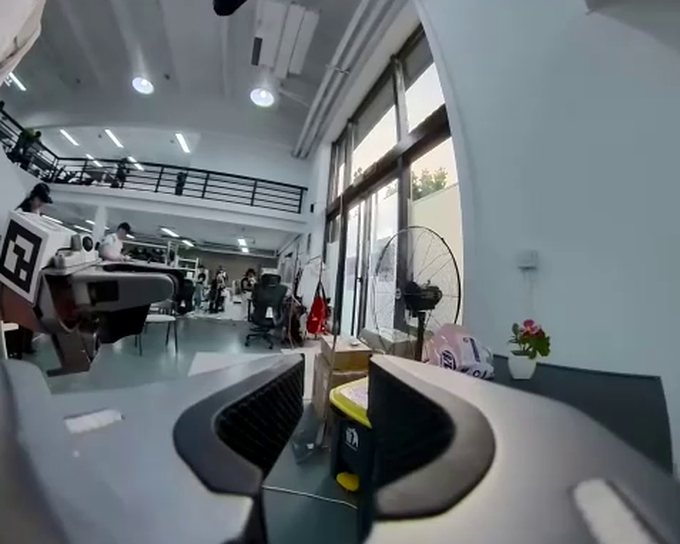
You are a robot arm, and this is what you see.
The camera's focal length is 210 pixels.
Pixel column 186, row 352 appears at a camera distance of 227.2 cm.
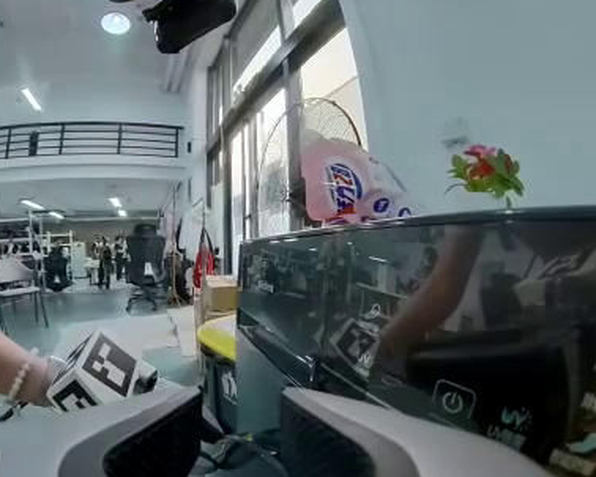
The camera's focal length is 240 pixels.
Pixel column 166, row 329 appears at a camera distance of 185.0 cm.
